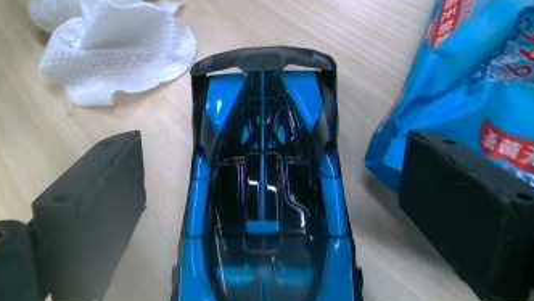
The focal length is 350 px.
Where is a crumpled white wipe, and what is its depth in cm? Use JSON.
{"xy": [113, 34], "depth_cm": 20.4}
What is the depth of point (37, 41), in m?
0.24
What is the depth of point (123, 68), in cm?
21.4
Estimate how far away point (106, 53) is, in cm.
21.0
